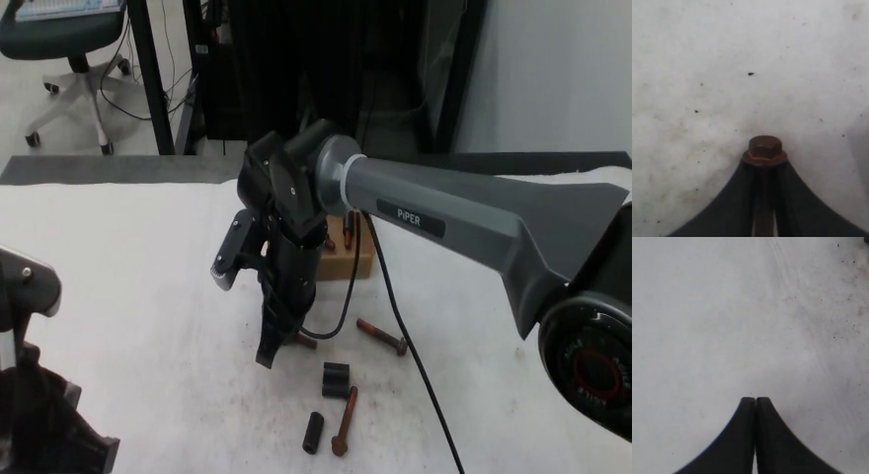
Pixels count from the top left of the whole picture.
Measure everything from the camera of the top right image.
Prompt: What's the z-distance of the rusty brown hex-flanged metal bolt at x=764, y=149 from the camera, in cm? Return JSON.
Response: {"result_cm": 10.5}

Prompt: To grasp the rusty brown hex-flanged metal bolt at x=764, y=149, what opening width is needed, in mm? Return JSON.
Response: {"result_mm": 18}

